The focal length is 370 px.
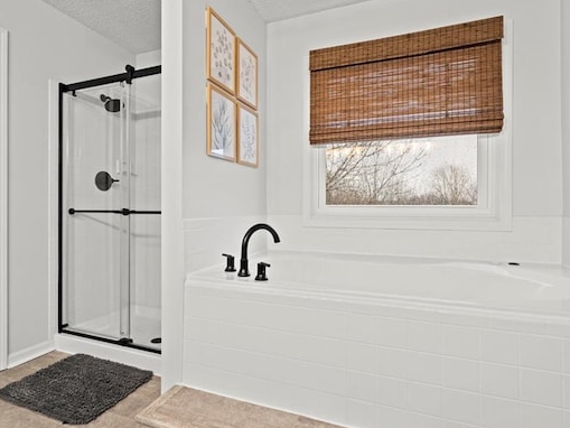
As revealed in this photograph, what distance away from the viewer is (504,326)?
119 cm

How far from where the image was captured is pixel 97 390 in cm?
197

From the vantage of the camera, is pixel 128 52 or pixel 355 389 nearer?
pixel 355 389

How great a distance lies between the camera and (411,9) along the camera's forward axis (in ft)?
8.29

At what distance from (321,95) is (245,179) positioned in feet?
2.77

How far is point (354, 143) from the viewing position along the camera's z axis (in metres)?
2.75

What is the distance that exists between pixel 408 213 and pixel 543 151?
831 millimetres

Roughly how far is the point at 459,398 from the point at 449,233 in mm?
1430

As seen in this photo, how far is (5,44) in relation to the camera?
7.49 ft

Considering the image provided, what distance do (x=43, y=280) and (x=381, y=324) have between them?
2410 mm

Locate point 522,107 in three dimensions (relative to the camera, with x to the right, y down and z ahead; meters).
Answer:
(1.41, -0.64, 2.32)

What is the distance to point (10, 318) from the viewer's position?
2.31 metres

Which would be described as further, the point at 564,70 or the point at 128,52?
the point at 128,52

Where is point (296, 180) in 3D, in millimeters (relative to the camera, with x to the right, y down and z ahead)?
(80, -251, 2834)

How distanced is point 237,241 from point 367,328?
3.85 feet

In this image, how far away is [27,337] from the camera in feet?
7.89

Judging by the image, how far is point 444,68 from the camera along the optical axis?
243 centimetres

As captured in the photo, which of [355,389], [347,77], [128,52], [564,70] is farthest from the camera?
[128,52]

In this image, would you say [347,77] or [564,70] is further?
[347,77]

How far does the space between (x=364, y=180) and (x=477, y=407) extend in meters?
1.76

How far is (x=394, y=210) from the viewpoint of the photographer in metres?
2.64

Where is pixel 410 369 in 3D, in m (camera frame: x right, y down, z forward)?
(0.41, 0.52, 1.26)

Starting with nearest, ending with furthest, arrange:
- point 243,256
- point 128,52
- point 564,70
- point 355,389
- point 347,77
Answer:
point 355,389 < point 243,256 < point 564,70 < point 347,77 < point 128,52
